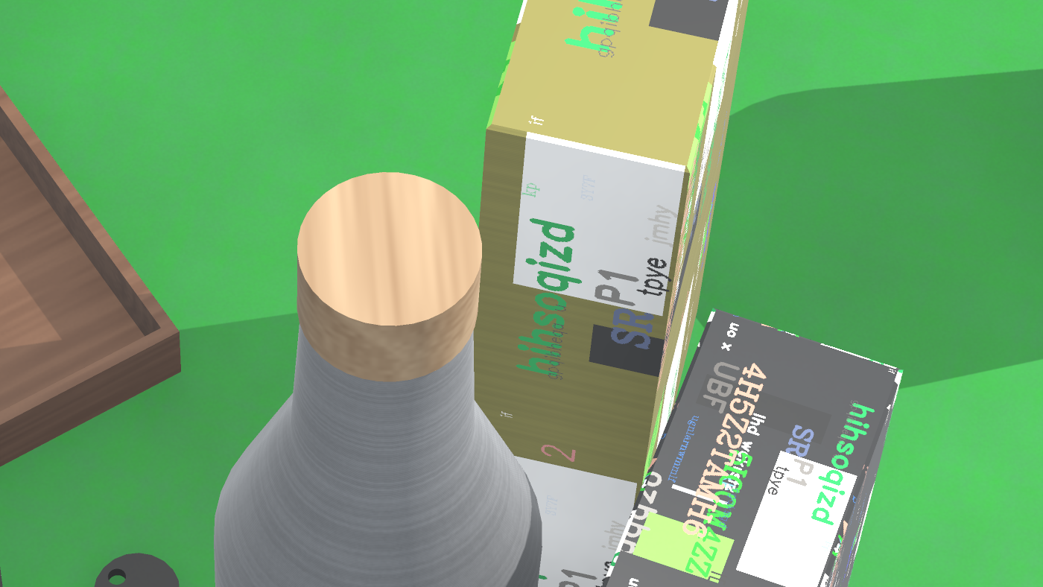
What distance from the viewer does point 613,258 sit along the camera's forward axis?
72.4cm

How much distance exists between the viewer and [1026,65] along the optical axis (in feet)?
3.06

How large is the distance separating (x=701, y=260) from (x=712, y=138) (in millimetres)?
87

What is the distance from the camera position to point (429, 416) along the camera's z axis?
636 millimetres

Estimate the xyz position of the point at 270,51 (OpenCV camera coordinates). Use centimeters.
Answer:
(-6.1, -5.9, 92.4)

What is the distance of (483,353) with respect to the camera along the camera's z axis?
76.2 cm

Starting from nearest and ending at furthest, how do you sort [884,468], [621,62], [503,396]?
[621,62] < [503,396] < [884,468]

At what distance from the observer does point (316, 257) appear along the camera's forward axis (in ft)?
2.02

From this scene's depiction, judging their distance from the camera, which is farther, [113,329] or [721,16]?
[113,329]

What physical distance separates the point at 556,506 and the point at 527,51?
0.436 ft

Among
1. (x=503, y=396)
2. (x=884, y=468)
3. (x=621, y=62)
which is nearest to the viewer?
(x=621, y=62)

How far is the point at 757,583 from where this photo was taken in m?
0.67

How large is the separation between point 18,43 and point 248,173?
67 mm

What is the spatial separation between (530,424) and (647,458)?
0.03 metres

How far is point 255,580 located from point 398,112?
0.26 m

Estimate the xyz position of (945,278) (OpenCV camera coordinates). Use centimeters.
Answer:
(10.0, -0.3, 89.8)

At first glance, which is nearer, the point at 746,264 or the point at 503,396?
the point at 503,396

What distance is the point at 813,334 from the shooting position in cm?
88.7

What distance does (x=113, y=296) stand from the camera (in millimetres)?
880

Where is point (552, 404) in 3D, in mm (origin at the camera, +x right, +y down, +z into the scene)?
(6, 23, 772)

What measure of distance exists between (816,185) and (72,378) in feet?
0.61

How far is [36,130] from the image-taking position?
0.91 metres
